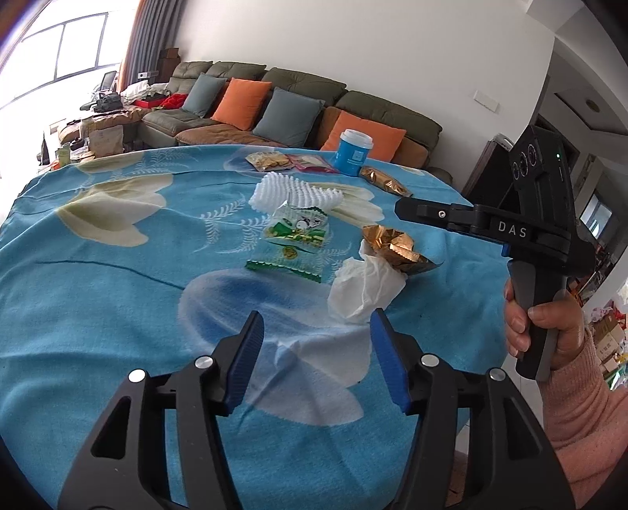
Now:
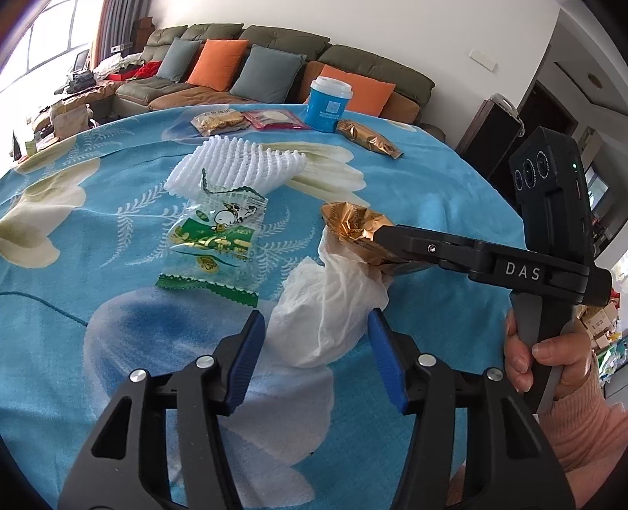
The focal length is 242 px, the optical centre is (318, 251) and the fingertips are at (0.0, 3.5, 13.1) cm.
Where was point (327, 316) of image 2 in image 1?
[367, 284]
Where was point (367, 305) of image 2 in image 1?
[392, 282]
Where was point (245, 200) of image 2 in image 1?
[313, 216]
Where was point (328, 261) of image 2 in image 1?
[366, 257]
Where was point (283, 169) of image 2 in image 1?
[329, 201]
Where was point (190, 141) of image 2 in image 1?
[249, 173]
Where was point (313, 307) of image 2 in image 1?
[358, 279]
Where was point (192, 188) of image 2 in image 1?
[272, 205]
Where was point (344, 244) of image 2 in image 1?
[376, 252]
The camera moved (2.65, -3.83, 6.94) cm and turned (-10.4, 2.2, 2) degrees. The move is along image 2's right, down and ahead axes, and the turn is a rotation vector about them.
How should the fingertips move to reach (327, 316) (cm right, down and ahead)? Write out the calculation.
Same point in image 1: (367, 284)
Lens distortion: small
Corrected for the turn = (367, 284) rotated by (10.4, -2.2, -2) degrees = (357, 238)
Shift in y = 238 − 316 = -78 px
Pixels from centre = 238 − 251 = -13 px
Depth = (focal length × move down − pixels from centre × move ahead) ÷ shift = (242 × (-3.83) − (-13) × 6.94) ÷ (-78) = (-926.86 − (-90.22)) ÷ (-78) = -836.64 ÷ (-78) = 10.7 cm
Right of the camera = (x − centre x) × depth ÷ focal length = (327 − 318) × 10.7 ÷ 242 = 0.4 cm
Down from the camera = (y − centre y) × depth ÷ focal length = (316 − 251) × 10.7 ÷ 242 = 2.9 cm
Offset = (right, down, depth) − fingertips = (0.4, 2.9, 10.7) − (0.0, 3.5, 13.1) = (0.4, -0.6, -2.4) cm
Between the fingers? maybe
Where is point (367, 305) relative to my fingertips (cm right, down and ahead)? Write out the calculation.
Same point in image 1: (392, 282)
Lens distortion: small
Corrected for the turn = (392, 282) rotated by (10.4, -2.2, -2) degrees = (382, 235)
Shift in y = 235 − 305 = -70 px
Pixels from centre = 235 − 251 = -16 px
Depth = (focal length × move down − pixels from centre × move ahead) ÷ shift = (242 × (-3.83) − (-16) × 6.94) ÷ (-70) = (-926.86 − (-111.04)) ÷ (-70) = -815.82 ÷ (-70) = 11.7 cm
Right of the camera = (x − centre x) × depth ÷ focal length = (367 − 318) × 11.7 ÷ 242 = 2.4 cm
Down from the camera = (y − centre y) × depth ÷ focal length = (305 − 251) × 11.7 ÷ 242 = 2.6 cm
Offset = (right, down, depth) − fingertips = (2.4, 2.6, 11.7) − (0.0, 3.5, 13.1) = (2.4, -0.9, -1.4) cm
Between the fingers? maybe
